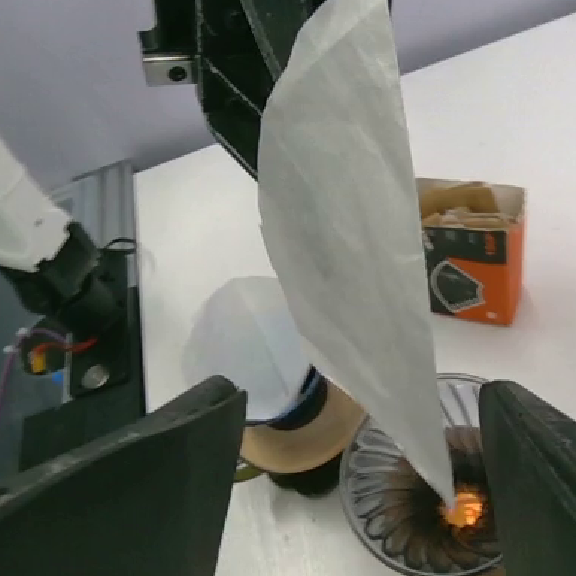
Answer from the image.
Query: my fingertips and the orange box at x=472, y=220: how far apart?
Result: 14.5 inches away.
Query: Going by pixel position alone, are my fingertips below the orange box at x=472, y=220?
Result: Yes.
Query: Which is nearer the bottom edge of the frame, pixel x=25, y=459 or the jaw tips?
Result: Pixel x=25, y=459 is nearer the bottom of the frame than the jaw tips.
